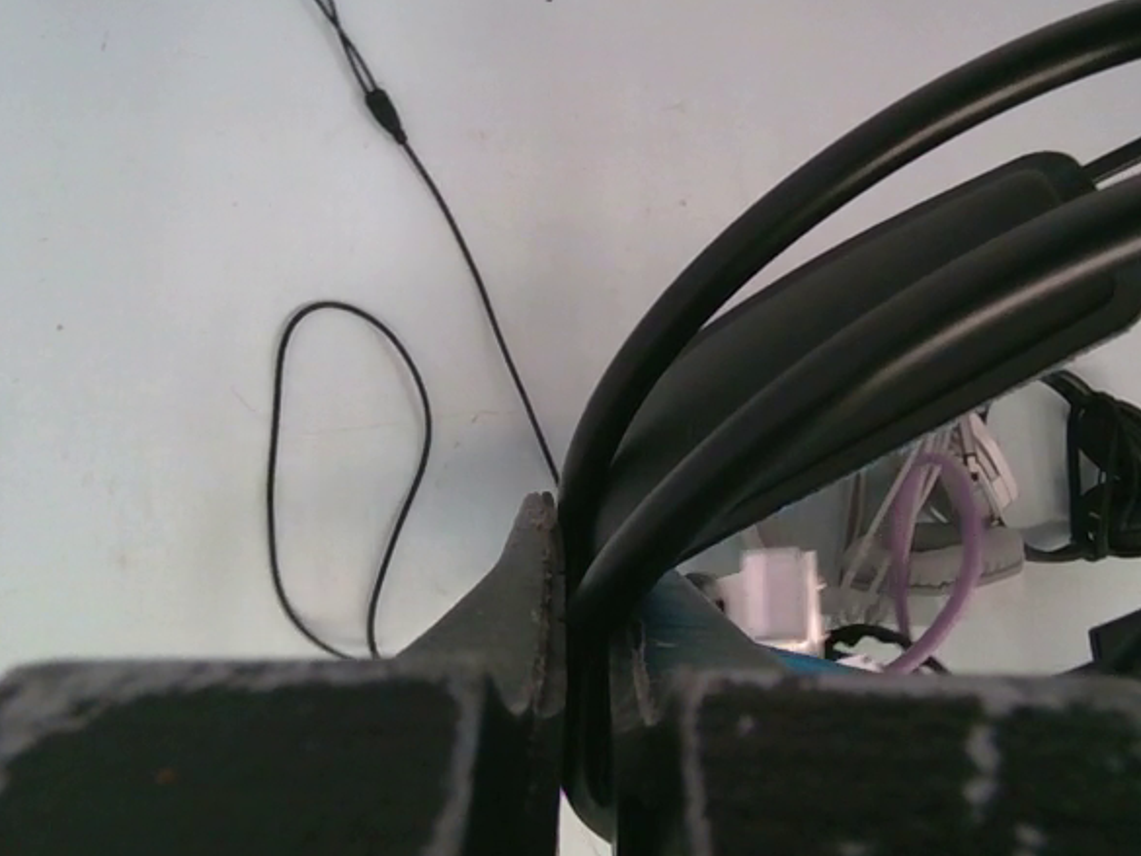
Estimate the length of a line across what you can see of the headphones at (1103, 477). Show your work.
Real size ≈ 12.9 cm
Endpoints: (1103, 392), (1103, 558)
Apparent size = 558 - 392 = 166 px
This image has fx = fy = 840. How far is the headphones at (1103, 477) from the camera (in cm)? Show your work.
Distance = focal length × real size / apparent size = 840 × 12.9 / 166 = 65.3 cm
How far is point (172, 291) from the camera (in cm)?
47.0
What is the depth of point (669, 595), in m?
0.10
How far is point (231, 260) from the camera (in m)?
0.48
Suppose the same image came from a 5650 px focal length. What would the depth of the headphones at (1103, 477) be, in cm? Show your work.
Distance = focal length × real size / apparent size = 5650 × 12.9 / 166 = 439.1 cm
